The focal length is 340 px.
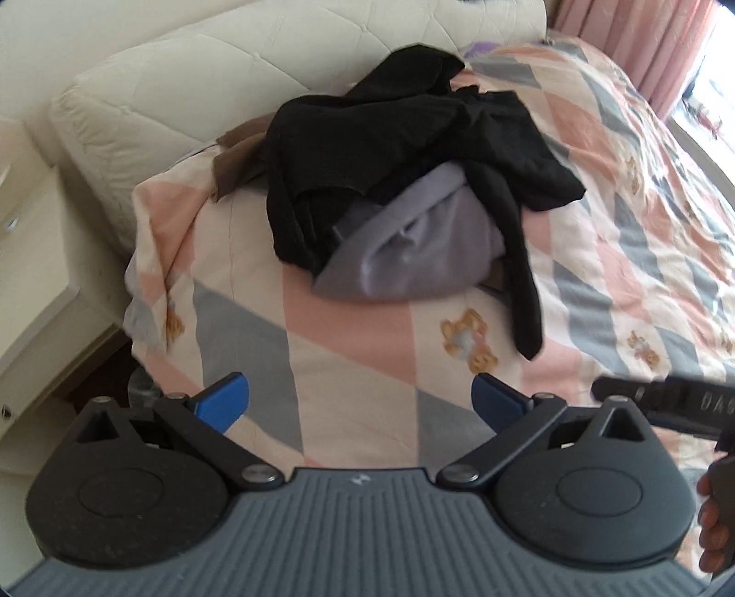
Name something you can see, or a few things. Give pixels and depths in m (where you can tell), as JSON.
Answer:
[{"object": "padded headboard", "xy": [193, 82], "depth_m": 0.396}, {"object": "nightstand", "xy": [32, 257]}, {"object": "black garment", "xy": [390, 133], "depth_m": 0.299}, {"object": "grey garment", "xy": [413, 257], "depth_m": 0.313}]

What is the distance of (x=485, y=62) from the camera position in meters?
0.528

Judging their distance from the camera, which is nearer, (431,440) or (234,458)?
(234,458)

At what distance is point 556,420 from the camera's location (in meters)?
0.077

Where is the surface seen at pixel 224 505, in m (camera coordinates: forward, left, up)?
(0.048, 0.026, -0.037)

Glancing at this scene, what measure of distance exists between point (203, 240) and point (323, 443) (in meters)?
0.266

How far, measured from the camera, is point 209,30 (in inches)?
14.99

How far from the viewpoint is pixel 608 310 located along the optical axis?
438 mm

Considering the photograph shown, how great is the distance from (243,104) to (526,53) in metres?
0.608

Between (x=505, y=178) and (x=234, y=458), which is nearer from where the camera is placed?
(x=234, y=458)

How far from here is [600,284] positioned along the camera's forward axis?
17.47 inches

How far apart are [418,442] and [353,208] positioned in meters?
0.246

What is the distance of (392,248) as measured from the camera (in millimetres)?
310

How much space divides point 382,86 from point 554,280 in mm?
390

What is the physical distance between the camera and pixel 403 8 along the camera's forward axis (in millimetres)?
553

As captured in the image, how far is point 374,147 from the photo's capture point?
29.5 cm

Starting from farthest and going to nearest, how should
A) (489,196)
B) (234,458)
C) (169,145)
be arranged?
(169,145), (489,196), (234,458)

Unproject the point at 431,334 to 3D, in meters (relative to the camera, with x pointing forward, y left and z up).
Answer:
(0.331, -0.061, -0.036)
